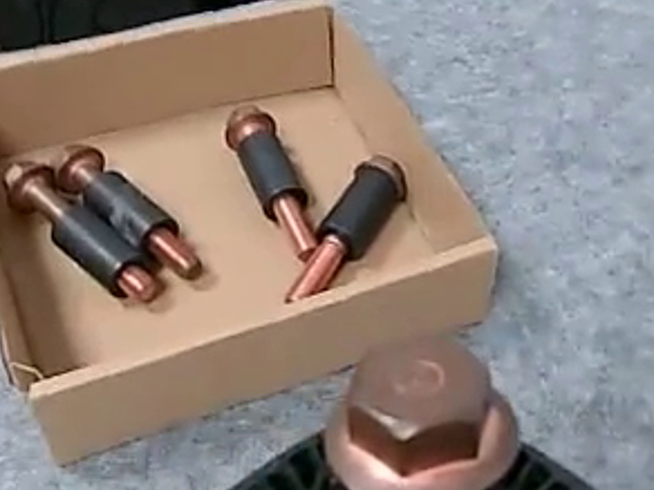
> What distance is point (303,294) from the camera at? Tell me briefly.
About 0.347m.
> How far away from the viewer does point (446,97) sit? Tell me briefly.
Depth: 0.452m.
> Estimate depth: point (101,1). Tell me briefly.
Estimated at 1.537m.
> Would you say point (381,30) lies more than 0.7m from where the camera is? Return a boolean.
false
